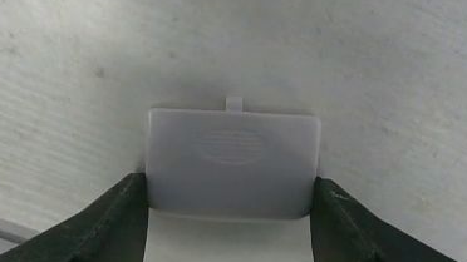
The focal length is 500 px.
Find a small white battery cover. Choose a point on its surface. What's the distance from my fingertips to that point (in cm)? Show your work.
Where the fingertips would meet: at (228, 188), depth: about 14.9 cm
Small white battery cover: at (234, 164), depth: about 14.0 cm
Forward = object depth - fingertip depth = 14.0 - 14.9 = -0.9 cm
Right of the fingertips: about 0.2 cm
Down from the fingertips: about -0.8 cm
Total distance = sqrt(forward^2 + right^2 + down^2) = sqrt((-0.9)^2 + 0.2^2 + (-0.8)^2) = 1.2 cm
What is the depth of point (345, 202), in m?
0.118
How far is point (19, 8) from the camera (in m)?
0.126
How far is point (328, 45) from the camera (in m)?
0.131
